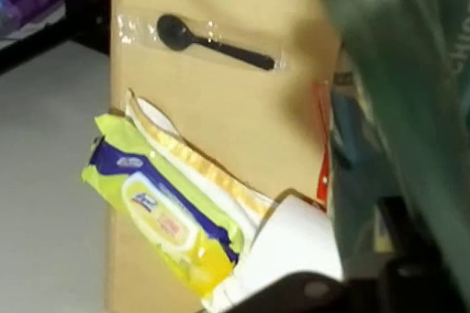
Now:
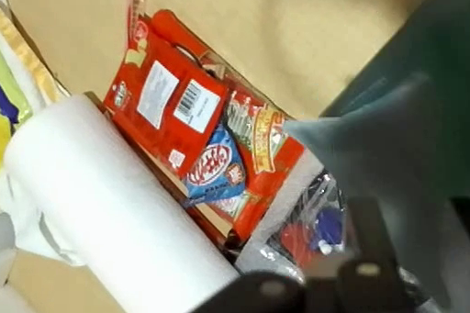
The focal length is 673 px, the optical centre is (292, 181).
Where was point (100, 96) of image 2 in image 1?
[305, 191]
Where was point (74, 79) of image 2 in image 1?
[267, 181]
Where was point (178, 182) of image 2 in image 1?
hidden
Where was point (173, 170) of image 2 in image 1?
hidden
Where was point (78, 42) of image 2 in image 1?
[264, 147]
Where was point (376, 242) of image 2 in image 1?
on the gripper
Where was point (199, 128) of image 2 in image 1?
hidden
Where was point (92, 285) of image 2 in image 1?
out of view
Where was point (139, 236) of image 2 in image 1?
out of view
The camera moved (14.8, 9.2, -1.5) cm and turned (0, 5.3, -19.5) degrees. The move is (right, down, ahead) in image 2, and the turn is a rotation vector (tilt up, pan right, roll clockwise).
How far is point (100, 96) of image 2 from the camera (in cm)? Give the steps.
Same point in image 1: (305, 191)
Lens distortion: small
Without the rotation = (305, 191) rotated by (0, -5.3, 19.5) degrees = (240, 184)
Disparity in x = 240 - 100 = 140 px
Pixels from centre = 240 - 292 = -52 px
Depth = (focal length * move right - pixels from centre * move ahead) / disparity = (673 * 14.8 - (-52) * (-1.5)) / 140 = (9960.4 - 78) / 140 = 9882.4 / 140 = 70.6 cm
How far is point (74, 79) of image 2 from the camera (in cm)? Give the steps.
Same point in image 1: (267, 181)
Lens distortion: small
Without the rotation = (267, 181) rotated by (0, -5.3, 19.5) degrees = (207, 162)
Disparity in x = 207 - 74 = 133 px
Pixels from centre = 207 - 292 = -85 px
Depth = (focal length * move right - pixels from centre * move ahead) / disparity = (673 * 14.8 - (-85) * (-1.5)) / 133 = (9960.4 - 127.5) / 133 = 9832.9 / 133 = 73.9 cm
